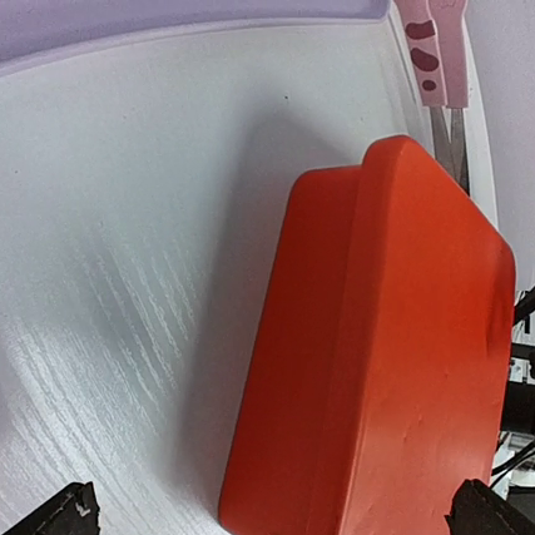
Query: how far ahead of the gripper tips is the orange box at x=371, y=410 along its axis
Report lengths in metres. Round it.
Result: That'd be 0.04 metres.
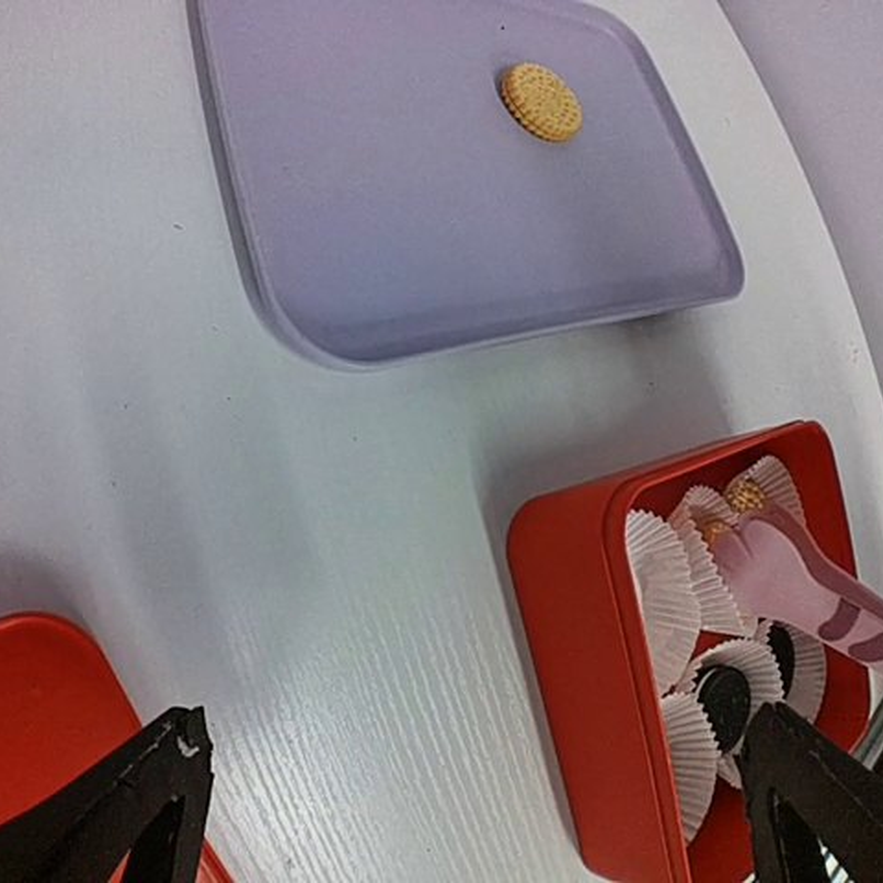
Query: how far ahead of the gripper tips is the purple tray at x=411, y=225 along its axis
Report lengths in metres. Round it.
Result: That'd be 0.19 metres.
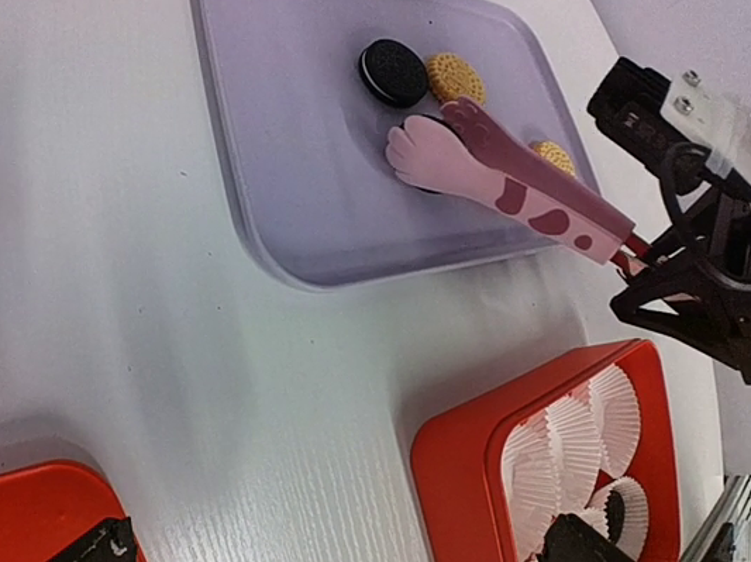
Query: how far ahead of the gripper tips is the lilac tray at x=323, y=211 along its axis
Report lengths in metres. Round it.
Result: That'd be 0.17 metres.
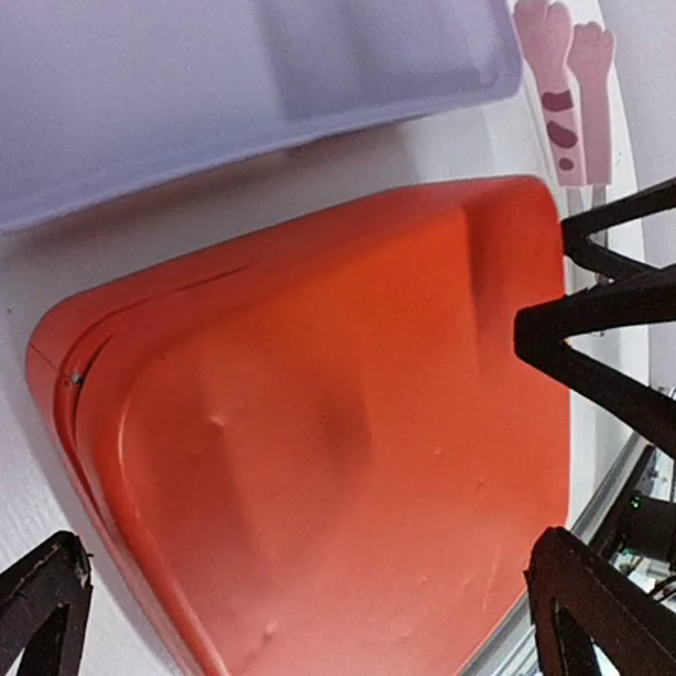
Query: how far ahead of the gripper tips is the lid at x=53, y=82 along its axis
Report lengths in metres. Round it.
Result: That'd be 0.08 metres.
